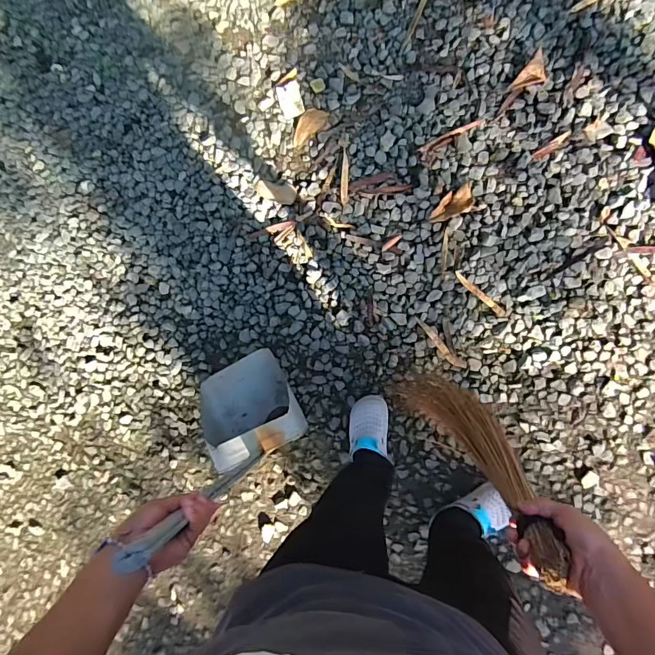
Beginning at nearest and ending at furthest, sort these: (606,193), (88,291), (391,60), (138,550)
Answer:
(138,550), (606,193), (391,60), (88,291)

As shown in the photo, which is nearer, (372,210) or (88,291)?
(372,210)

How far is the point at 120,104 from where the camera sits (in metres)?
1.475

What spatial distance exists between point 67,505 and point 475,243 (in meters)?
1.644

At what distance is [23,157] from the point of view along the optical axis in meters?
1.567

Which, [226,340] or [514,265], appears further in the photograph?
[226,340]

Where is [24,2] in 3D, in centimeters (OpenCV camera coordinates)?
(-116.3, -124.8, 160.1)

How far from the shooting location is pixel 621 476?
3.482 feet

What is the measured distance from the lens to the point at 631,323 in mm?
1078

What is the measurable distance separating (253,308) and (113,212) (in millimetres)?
641

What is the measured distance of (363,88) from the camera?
1290 mm

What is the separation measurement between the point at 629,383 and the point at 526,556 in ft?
2.677

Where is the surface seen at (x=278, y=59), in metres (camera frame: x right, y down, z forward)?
(-0.159, -0.872, 1.355)

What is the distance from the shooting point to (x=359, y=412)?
3.868 feet

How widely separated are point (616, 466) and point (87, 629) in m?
1.177

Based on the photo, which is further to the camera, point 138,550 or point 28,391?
point 28,391

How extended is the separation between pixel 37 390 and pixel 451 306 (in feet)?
4.946

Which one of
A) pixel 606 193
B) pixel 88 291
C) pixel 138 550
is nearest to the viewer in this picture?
pixel 138 550

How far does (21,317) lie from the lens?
1.575m

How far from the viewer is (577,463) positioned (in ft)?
3.564

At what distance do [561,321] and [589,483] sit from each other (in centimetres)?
42.3

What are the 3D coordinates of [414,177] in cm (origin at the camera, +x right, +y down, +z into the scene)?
(25.6, -44.1, 122.9)

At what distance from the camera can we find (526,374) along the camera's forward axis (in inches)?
44.52
